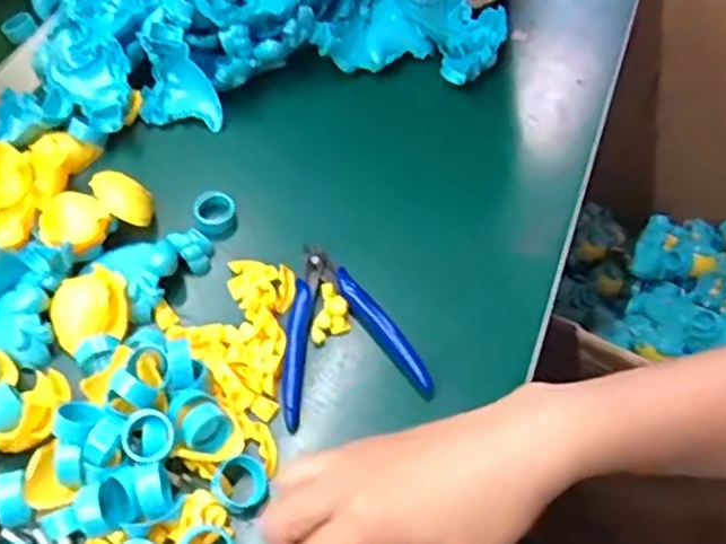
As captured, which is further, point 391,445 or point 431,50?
point 431,50

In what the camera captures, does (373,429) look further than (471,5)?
No

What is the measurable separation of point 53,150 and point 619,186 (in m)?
0.727

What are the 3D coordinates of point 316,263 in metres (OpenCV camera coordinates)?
(-0.028, -0.005, 0.436)

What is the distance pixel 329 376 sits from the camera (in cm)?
40.3

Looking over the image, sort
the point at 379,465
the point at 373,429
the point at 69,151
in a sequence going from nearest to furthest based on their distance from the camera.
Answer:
the point at 379,465, the point at 373,429, the point at 69,151

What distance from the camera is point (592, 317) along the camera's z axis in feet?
2.768

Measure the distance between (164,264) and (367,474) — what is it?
0.607 ft

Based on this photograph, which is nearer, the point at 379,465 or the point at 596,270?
the point at 379,465

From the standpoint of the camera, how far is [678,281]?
90.5 centimetres

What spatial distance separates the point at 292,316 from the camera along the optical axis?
0.415 m

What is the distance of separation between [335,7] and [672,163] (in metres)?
0.651

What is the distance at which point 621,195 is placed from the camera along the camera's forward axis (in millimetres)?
960

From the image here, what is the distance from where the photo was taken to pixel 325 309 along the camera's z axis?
0.415 m

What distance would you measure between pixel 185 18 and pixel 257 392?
0.269 metres

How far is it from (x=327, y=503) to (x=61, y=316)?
0.199 m

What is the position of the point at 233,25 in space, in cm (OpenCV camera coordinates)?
(-9.1, -17.3, 50.1)

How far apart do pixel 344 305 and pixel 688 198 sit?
82.0 cm

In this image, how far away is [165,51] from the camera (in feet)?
1.648

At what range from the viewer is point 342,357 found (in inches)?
16.07

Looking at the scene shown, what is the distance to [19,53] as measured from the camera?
53.2 centimetres

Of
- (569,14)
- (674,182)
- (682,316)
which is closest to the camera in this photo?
(569,14)

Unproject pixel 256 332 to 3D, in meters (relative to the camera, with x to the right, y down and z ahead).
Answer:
(-0.060, 0.034, 0.405)
